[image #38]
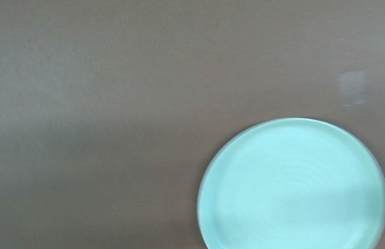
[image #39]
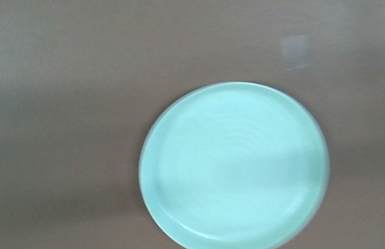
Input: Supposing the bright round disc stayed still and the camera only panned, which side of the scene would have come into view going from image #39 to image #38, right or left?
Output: left
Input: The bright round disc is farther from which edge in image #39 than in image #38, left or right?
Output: right
